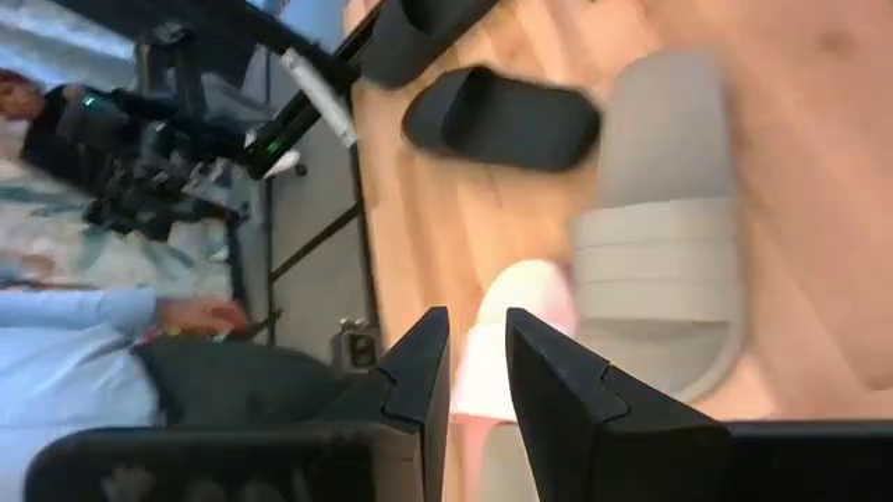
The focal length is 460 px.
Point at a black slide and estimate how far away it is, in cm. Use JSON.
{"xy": [491, 119], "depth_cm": 43.9}
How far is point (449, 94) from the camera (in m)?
0.44
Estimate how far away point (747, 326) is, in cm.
28.4
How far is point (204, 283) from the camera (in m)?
2.48
